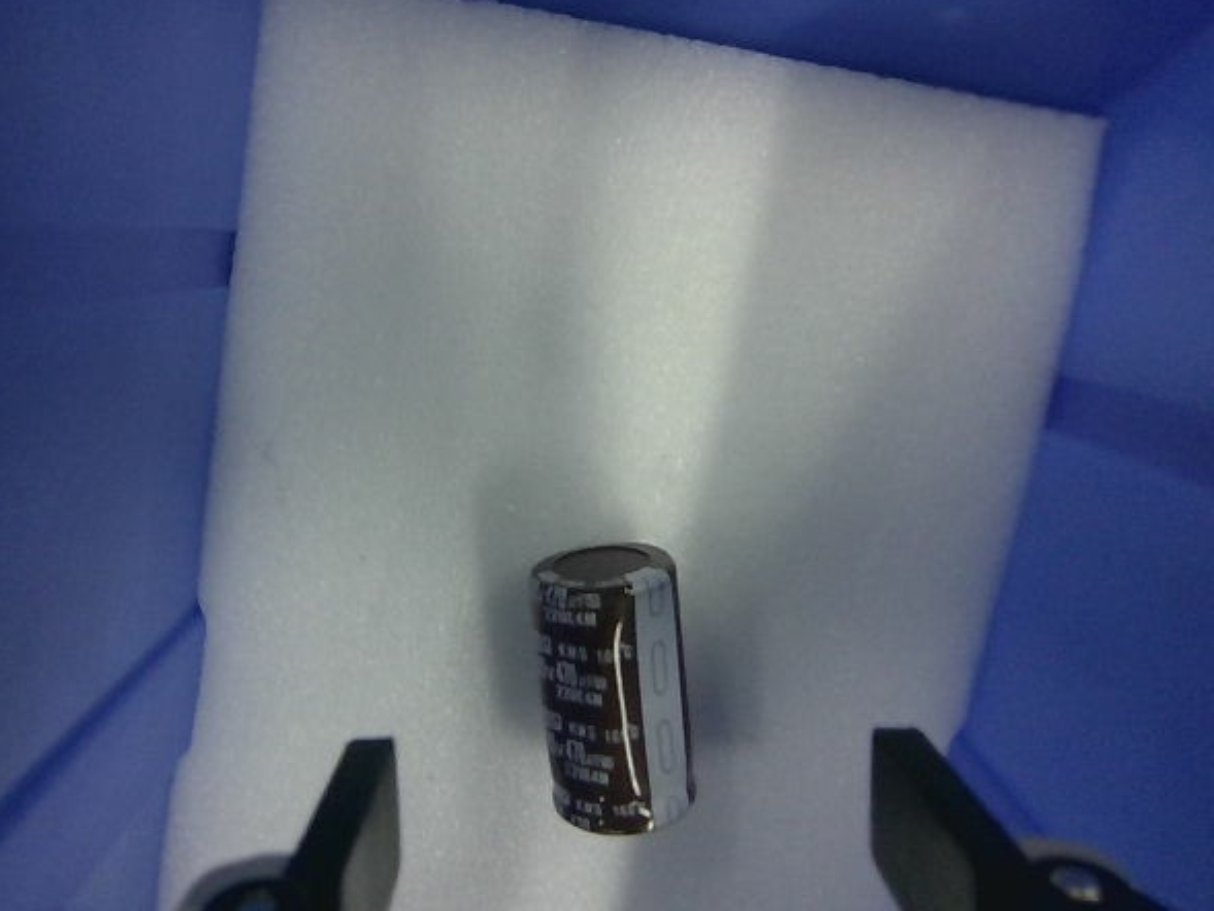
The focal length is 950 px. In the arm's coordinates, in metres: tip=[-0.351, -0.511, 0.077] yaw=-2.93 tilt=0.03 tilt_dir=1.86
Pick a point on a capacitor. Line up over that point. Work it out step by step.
Capacitor: at (602, 600)
Going straight down, the gripper lands at: (617, 676)
Error right in the image ≈ -0.003 m
Error up in the image ≈ 0.016 m
Image right, in the arm's axes = (cos(yaw), sin(yaw)) = (cos(-2.93), sin(-2.93)) = (-0.978, -0.210)
Image up, in the arm's axes = (-sin(yaw), cos(yaw)) = (0.210, -0.978)
Move = error right * image right + error up * image up = -0.003 * (-0.978, -0.210) + 0.016 * (0.210, -0.978) = (0.006, -0.015) m
Target = tip + move = (-0.351, -0.511) + (0.006, -0.015) = (-0.345, -0.526) m
Distance to move = sqrt(0.006^2 + (-0.015)^2) = 0.016 m
Lined up to begin with (within 0.02 m)? 0.016 < 0.02, so yes
